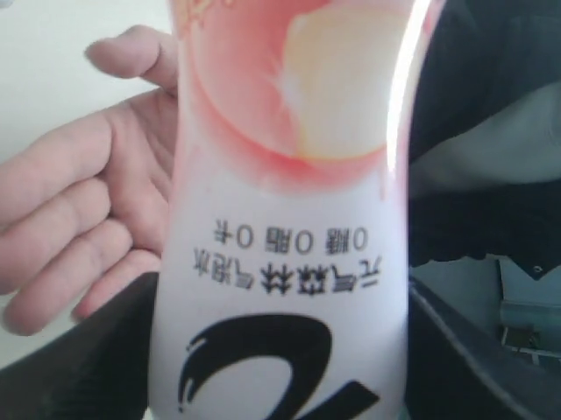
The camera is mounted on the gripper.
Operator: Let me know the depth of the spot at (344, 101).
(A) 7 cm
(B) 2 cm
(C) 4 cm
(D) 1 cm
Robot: A
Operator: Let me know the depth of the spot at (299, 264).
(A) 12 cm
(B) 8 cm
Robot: B
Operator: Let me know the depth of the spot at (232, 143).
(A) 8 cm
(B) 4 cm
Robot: A
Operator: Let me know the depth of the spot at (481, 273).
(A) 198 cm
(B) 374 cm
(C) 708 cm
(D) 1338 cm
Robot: B
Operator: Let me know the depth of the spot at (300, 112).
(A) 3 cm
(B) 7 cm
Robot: B
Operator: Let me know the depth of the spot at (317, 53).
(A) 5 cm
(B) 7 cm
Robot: B
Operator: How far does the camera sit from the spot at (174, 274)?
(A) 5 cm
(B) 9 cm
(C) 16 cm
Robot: B
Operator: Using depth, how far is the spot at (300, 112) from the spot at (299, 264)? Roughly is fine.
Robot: 3 cm
